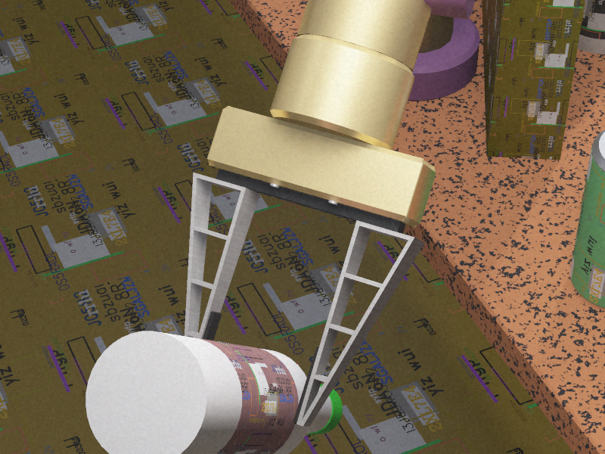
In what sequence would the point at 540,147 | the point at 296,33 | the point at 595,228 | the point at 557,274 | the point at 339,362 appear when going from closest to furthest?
the point at 339,362
the point at 595,228
the point at 557,274
the point at 540,147
the point at 296,33

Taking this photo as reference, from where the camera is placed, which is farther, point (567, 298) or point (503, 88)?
point (503, 88)

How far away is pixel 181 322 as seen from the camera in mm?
2164

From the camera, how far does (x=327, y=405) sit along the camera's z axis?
2.639 feet

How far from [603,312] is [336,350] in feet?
3.824

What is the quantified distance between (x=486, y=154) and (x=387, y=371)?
1027 millimetres

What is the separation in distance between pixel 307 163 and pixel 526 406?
1.387 m

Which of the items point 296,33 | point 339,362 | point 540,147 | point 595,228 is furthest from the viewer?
point 296,33

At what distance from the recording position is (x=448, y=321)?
2.164 metres

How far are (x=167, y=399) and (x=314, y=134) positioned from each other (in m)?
0.175

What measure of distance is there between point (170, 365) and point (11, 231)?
1.757 meters

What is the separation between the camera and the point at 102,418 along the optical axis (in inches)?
24.63

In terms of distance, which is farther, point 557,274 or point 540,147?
point 540,147

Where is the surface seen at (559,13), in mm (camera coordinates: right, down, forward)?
(185, -154, 1006)

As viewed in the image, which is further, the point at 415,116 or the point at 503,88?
the point at 415,116

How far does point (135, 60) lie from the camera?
2685 millimetres

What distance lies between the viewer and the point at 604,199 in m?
0.913

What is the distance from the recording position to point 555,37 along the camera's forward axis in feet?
3.347

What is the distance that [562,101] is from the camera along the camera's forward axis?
3.471 feet

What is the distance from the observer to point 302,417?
2.328 feet

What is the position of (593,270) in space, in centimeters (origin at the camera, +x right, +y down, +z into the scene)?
(19.9, 3.0, 95.5)

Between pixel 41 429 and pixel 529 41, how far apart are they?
3.939ft

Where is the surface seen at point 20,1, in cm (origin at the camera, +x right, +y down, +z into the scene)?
(-57.4, -46.0, 284.3)
